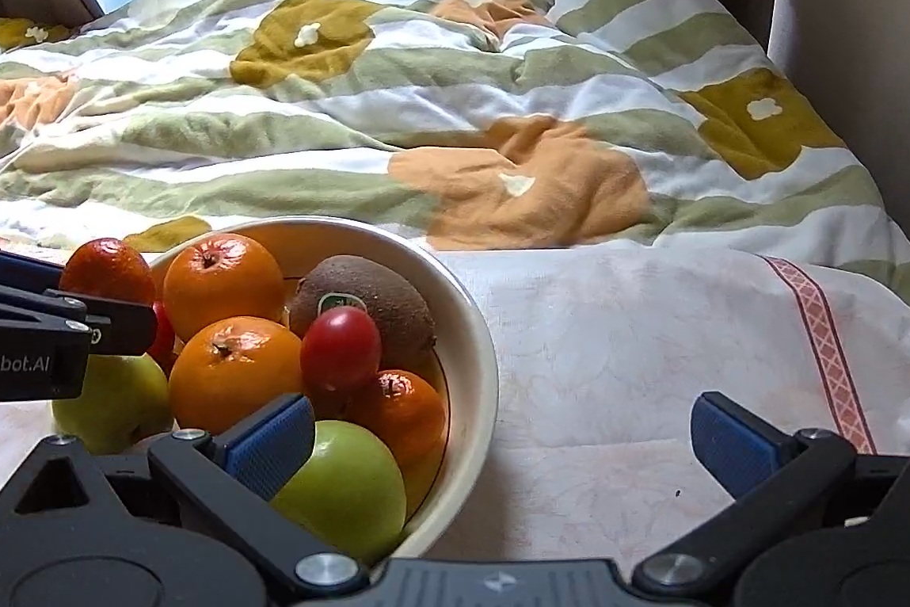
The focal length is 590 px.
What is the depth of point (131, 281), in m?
0.180
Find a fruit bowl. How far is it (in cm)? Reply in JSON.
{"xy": [298, 241], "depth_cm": 27.9}
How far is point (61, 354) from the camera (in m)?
0.111
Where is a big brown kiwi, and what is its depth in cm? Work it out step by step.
Position in the image: (403, 319)
Edges: (299, 285), (434, 335)
Apparent size = √((434 - 299)² + (335 - 285)²) = 144 px
True size ≈ 6.0 cm
Depth = focal length × true size / apparent size = 590 × 6.0 / 144 = 24.6 cm
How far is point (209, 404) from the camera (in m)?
0.189
